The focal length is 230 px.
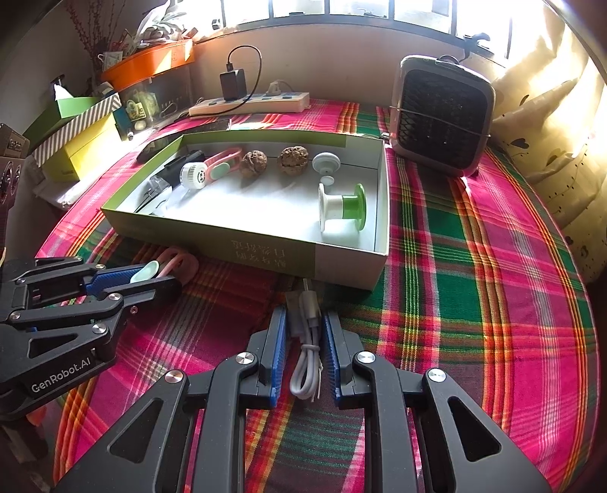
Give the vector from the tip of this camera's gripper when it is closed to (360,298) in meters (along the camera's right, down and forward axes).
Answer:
(0.034, -0.010, 0.007)

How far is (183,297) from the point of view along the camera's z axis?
14.0cm

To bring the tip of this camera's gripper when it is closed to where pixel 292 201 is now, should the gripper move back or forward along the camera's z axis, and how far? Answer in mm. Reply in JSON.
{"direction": "forward", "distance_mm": 64}

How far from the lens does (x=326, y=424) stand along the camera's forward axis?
0.092 meters

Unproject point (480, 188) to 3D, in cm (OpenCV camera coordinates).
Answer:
(21.8, -8.1, 21.6)

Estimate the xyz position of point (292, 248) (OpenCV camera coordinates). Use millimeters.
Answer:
(-5, -3, 123)

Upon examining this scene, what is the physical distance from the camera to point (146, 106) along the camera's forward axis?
15.81 inches

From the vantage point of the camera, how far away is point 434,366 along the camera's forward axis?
0.347 ft

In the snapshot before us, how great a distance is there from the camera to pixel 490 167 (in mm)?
261

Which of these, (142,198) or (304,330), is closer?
(304,330)

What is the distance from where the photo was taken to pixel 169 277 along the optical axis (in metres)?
0.124

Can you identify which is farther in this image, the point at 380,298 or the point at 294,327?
the point at 380,298

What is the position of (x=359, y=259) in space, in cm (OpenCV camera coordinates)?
(3.0, 0.2, 11.7)

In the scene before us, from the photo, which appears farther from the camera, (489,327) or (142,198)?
(142,198)

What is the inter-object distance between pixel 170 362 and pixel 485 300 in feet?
0.697

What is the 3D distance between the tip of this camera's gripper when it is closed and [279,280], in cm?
3.1

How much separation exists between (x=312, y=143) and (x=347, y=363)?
0.682 ft

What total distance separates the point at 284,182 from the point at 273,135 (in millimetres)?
59

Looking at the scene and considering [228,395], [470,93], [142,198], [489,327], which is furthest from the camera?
[142,198]

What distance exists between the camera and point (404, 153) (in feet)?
0.772

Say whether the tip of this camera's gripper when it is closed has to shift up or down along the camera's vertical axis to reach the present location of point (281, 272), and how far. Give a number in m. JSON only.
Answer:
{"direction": "up", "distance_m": 0.025}

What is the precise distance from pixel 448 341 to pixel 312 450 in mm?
98

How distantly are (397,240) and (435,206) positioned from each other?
69 mm

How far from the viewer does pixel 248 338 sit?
12.3 centimetres

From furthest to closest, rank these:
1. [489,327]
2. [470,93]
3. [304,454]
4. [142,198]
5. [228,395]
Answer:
[142,198]
[470,93]
[489,327]
[304,454]
[228,395]

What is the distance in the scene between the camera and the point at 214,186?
21.5 centimetres

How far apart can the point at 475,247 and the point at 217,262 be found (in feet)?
0.679
